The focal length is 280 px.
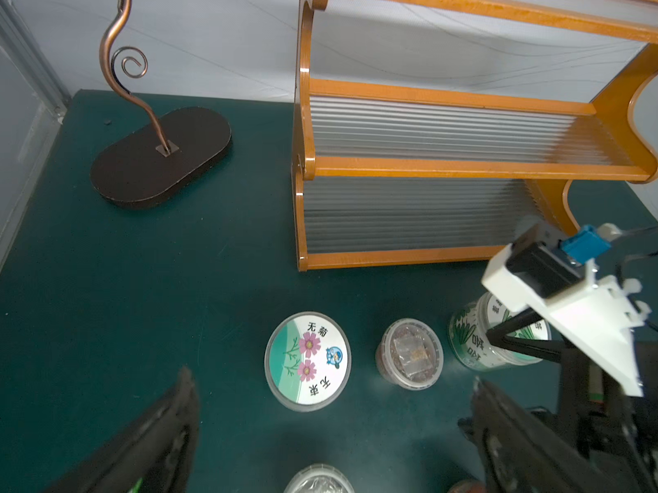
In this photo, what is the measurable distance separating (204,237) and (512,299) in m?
0.38

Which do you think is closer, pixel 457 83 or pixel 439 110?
pixel 439 110

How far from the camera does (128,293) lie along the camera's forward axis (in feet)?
1.16

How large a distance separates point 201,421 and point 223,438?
0.03 metres

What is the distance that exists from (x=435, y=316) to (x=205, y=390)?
1.015 ft

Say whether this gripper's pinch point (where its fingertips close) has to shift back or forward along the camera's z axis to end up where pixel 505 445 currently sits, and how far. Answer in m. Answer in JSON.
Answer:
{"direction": "back", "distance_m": 0.017}

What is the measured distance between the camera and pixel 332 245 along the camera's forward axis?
422mm

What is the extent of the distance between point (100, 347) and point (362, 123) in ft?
1.28

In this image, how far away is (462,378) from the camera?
367 mm

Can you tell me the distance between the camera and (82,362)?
31.6 cm

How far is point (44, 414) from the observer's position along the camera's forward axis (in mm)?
292

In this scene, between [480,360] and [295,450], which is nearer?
[295,450]

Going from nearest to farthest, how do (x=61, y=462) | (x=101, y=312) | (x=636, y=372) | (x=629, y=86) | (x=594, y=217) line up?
(x=636, y=372), (x=61, y=462), (x=101, y=312), (x=629, y=86), (x=594, y=217)

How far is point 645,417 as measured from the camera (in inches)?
6.13

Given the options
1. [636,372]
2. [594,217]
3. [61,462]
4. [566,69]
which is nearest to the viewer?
[636,372]

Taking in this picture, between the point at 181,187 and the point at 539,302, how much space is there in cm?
45.3

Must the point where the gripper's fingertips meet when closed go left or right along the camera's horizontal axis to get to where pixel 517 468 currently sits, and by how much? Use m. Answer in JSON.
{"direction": "right", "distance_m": 0.049}

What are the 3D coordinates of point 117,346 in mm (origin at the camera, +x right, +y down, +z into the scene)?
(-242, 106, 326)

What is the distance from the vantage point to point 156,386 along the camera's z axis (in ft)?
1.03

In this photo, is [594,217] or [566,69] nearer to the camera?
[594,217]

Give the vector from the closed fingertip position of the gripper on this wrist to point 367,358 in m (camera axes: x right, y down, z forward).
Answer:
(0.048, 0.088, 0.264)

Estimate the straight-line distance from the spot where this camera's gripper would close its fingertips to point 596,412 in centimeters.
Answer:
17.8

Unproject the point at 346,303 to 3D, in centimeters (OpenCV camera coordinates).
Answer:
(2.5, 7.4, 38.9)

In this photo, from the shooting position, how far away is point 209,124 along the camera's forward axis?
0.48m

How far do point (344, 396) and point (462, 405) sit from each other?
15.3 cm

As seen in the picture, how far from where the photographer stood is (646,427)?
15.4cm

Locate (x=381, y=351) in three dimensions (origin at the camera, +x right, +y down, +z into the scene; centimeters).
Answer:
(6.1, 11.4, 32.2)
